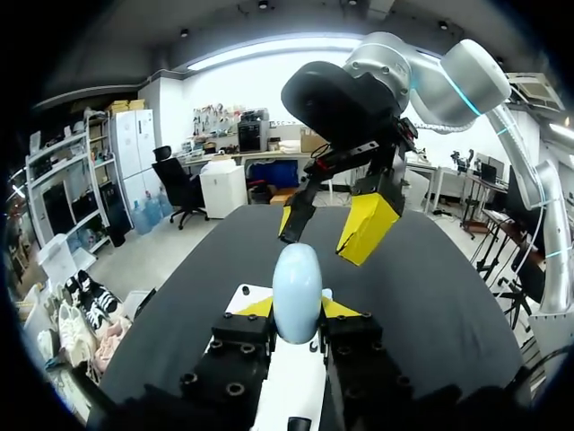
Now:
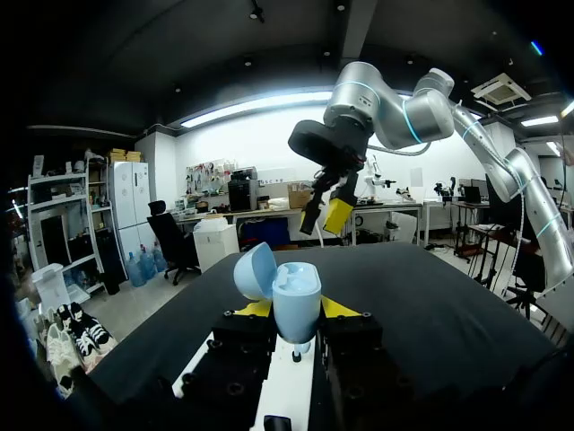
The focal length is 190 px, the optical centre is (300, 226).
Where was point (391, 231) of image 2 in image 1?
[402, 187]
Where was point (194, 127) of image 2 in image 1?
[202, 70]
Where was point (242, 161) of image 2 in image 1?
[252, 103]
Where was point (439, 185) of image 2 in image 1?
[456, 153]
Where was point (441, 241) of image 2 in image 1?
[449, 209]
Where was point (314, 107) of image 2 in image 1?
[335, 52]
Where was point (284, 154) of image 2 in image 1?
hidden
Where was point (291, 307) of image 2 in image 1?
moved
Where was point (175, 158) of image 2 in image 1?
[182, 101]
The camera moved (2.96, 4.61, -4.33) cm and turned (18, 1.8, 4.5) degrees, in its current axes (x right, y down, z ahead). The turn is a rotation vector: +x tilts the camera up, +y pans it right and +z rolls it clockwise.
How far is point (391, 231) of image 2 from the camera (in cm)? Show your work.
Match in image 1: (402, 187)
Lens distortion: too large to triangulate
Depth by eye ≈ 262.2 cm
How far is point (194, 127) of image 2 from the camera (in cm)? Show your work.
Match in image 1: (202, 70)
Lens distortion: too large to triangulate
Depth by eye ≈ 304.5 cm
